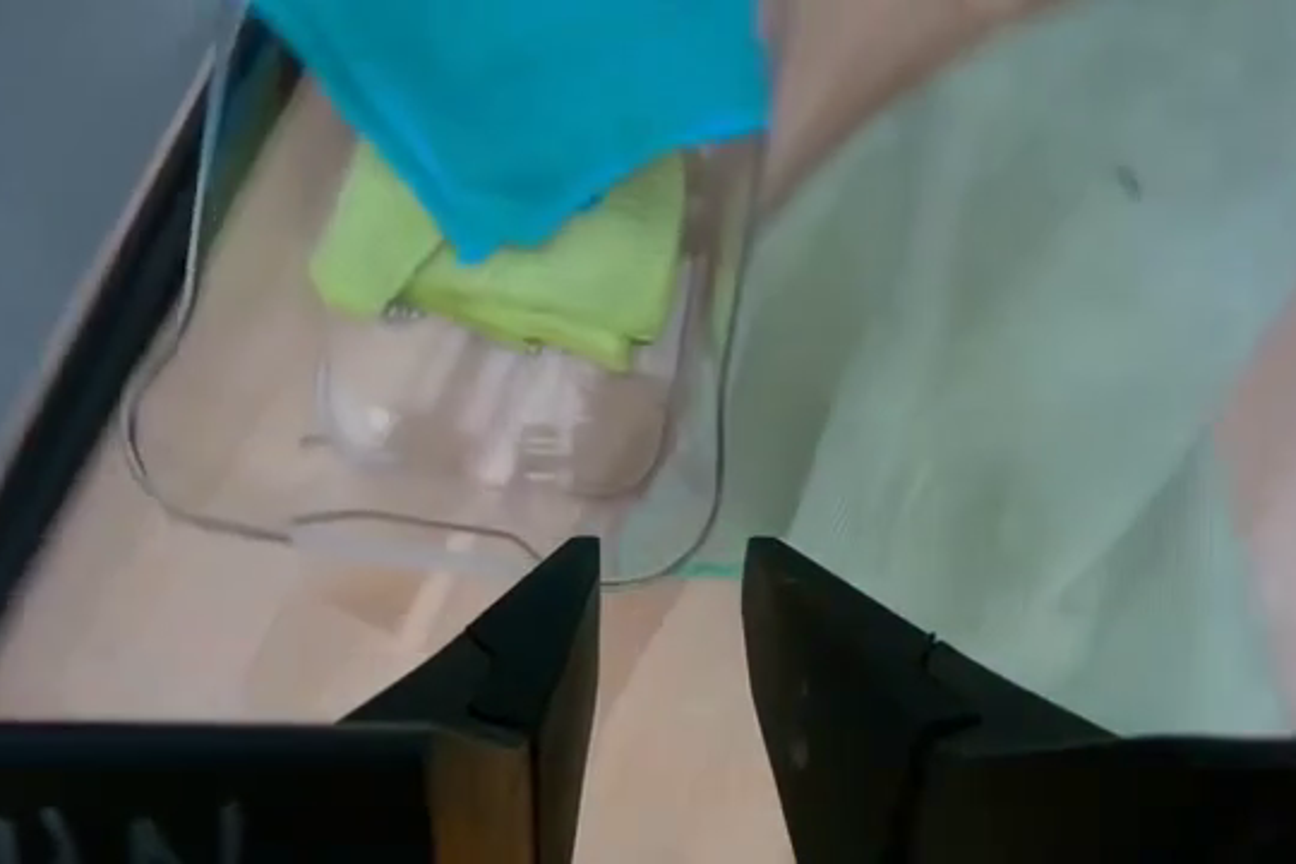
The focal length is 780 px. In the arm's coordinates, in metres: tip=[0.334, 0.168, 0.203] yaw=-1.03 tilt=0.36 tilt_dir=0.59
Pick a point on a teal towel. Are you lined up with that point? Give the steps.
Teal towel: at (517, 85)
Where the gripper would land: (644, 491)
Error right in the picture ≈ -0.040 m
Error up in the picture ≈ 0.133 m
Picture right, in the arm's axes = (cos(yaw), sin(yaw)) = (cos(-1.03), sin(-1.03)) = (0.515, -0.857)
Picture up, in the arm's axes = (-sin(yaw), cos(yaw)) = (0.857, 0.515)
Move = error right × picture right + error up × picture up = -0.040 × (0.515, -0.857) + 0.133 × (0.857, 0.515) = (0.093, 0.103) m
New position = tip + move = (0.334, 0.168) + (0.093, 0.103) = (0.427, 0.271) m
Distance to move = √(0.093² + 0.103²) = 0.139 m
Lined up (within 0.02 m)? 0.139 ≥ 0.02, so no
